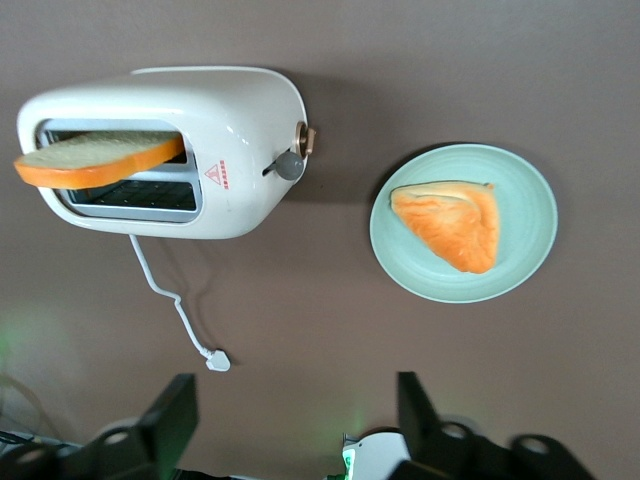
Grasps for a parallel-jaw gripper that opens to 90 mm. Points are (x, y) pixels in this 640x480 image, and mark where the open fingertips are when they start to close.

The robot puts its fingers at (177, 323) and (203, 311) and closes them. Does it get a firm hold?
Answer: Yes

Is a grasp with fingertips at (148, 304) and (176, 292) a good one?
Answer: No

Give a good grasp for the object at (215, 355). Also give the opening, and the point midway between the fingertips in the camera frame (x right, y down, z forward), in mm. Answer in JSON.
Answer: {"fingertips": [[183, 335], [214, 336]], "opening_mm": 57, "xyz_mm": [-203, 155, 624]}

